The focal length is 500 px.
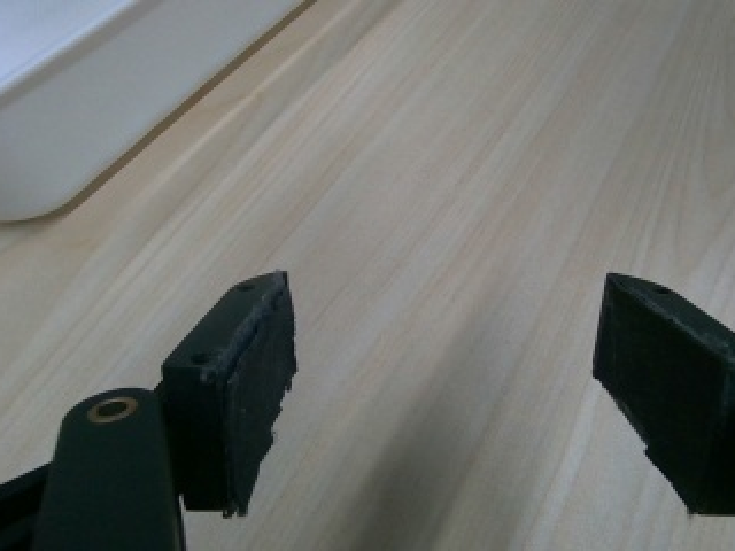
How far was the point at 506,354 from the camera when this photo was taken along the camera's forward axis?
151 millimetres

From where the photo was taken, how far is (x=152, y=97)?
171 millimetres

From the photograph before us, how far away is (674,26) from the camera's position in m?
0.222

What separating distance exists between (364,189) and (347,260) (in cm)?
2.9

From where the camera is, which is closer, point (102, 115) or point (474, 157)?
point (102, 115)

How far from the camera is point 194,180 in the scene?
0.589ft

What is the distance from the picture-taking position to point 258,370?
7.9 centimetres

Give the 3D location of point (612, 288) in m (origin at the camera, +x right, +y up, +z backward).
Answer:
(0.046, -0.002, -0.090)

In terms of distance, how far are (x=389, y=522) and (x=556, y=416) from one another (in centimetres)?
5.7

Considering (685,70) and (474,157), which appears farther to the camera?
(685,70)

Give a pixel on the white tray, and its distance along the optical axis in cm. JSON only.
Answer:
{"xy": [53, 138], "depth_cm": 14.8}

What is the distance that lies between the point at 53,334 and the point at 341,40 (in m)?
0.155

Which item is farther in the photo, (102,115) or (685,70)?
(685,70)

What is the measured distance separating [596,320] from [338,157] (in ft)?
0.348

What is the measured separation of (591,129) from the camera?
193mm

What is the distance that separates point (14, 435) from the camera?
14.1 cm

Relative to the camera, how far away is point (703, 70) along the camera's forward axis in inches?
8.22

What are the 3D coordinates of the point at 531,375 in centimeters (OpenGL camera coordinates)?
(5.0, -3.0, -14.9)
